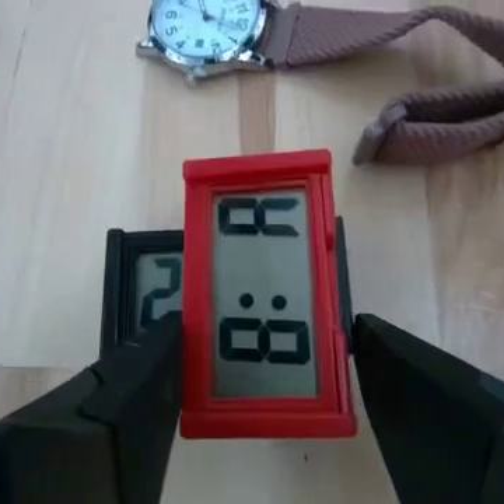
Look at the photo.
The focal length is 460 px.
Q: How long is the small red digital clock please?
[1] 60 mm [2] 31 mm
A: 1
Q: For a 70 mm opening, is the small red digital clock narrow enough?
[1] Yes [2] No
A: 1
Q: distance from camera to the brown strap?
[1] 57 mm [2] 219 mm [3] 112 mm
A: 3
